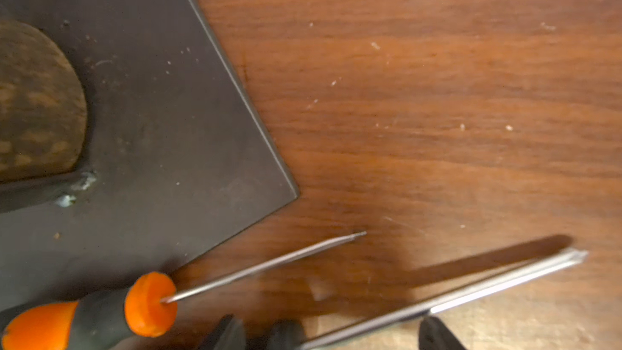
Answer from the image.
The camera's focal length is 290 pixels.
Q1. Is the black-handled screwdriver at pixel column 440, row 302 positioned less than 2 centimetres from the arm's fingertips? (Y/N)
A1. N

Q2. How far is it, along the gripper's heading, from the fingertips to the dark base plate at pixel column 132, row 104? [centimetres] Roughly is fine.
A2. 4 centimetres forward.

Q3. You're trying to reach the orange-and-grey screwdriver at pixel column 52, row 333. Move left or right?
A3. Hmm, left.

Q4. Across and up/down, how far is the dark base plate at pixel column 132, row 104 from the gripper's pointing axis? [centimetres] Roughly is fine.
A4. Shift 7 centimetres to the left and 6 centimetres up.

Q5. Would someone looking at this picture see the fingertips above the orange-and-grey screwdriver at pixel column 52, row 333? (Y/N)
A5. Y.

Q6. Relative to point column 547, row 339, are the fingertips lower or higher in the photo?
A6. The fingertips are higher in the photo.

